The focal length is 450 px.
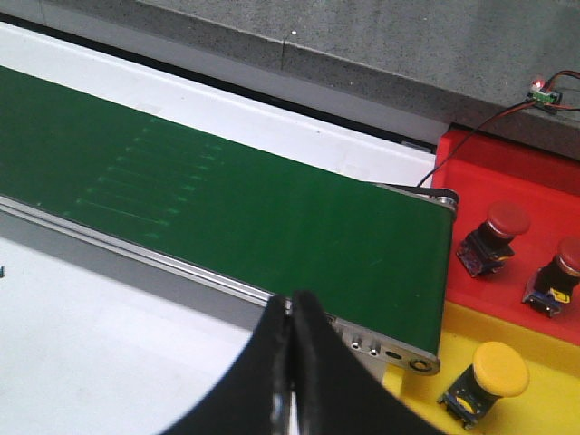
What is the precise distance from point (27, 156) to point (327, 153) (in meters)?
0.321

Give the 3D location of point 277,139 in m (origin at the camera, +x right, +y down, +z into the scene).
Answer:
(-0.012, -0.086, 0.563)

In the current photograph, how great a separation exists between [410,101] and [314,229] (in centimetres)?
23.8

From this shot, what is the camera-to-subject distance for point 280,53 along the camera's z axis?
543mm

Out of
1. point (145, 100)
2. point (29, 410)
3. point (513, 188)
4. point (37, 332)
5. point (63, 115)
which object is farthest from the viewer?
point (145, 100)

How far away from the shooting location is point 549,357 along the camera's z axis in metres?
0.388

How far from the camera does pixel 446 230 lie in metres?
0.396

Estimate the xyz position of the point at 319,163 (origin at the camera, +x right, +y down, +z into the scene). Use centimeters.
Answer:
(3.9, -5.3, 54.2)

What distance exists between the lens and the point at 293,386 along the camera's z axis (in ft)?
0.307

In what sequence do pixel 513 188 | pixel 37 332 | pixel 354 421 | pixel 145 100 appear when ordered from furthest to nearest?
pixel 145 100 > pixel 513 188 > pixel 37 332 > pixel 354 421

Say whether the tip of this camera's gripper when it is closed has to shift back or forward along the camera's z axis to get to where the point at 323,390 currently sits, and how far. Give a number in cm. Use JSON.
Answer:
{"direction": "back", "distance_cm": 4.5}

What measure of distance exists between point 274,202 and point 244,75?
27.0 cm

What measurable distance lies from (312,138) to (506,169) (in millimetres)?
242

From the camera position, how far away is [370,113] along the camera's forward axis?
573 mm

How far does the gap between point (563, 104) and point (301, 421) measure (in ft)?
1.773

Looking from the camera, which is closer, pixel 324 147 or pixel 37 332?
pixel 37 332

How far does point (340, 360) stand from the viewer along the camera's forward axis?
0.080 meters

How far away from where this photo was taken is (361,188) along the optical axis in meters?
0.420

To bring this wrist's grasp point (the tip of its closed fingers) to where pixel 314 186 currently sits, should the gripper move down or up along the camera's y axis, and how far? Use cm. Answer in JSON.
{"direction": "up", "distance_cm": 5.2}

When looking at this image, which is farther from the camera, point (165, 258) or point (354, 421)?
point (165, 258)

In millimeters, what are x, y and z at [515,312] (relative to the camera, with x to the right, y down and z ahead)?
(199, 91, 392)

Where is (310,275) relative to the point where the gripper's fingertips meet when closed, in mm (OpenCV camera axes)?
(15, 22, 235)

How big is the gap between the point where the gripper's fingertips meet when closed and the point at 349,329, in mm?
220

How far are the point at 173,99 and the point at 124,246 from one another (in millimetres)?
297

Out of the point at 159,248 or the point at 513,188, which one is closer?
the point at 159,248

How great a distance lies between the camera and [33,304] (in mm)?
385

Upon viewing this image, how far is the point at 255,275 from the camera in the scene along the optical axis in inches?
13.59
